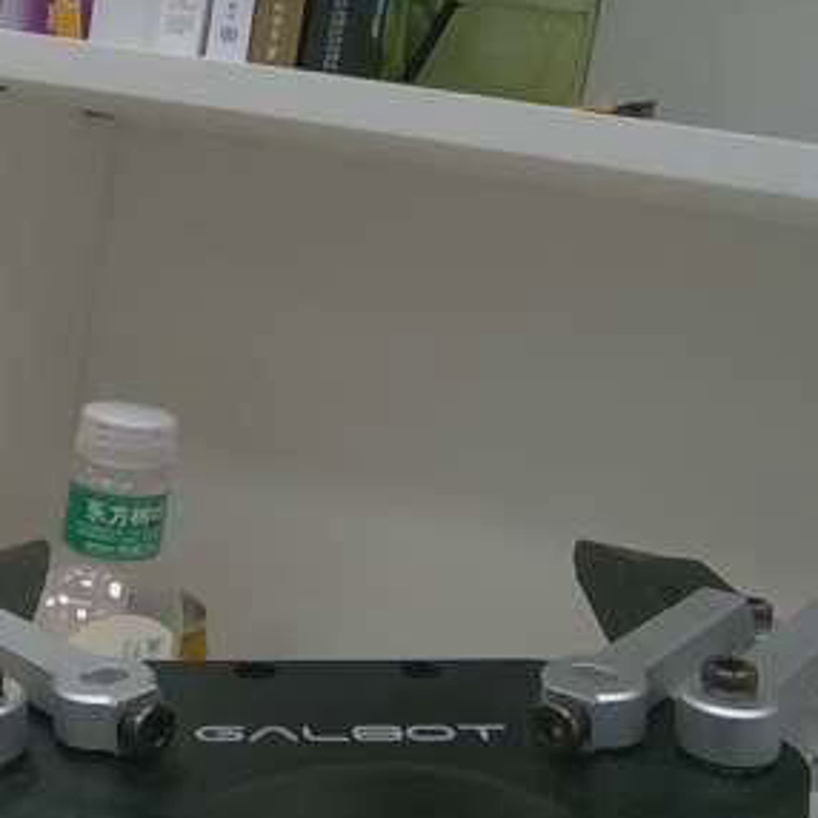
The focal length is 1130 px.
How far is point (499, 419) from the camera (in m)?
0.633
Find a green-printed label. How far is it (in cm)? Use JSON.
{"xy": [110, 524], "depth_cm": 44.8}
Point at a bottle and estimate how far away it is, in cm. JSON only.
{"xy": [521, 24], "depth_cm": 49.4}
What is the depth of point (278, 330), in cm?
65.5
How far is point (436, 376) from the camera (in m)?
0.638
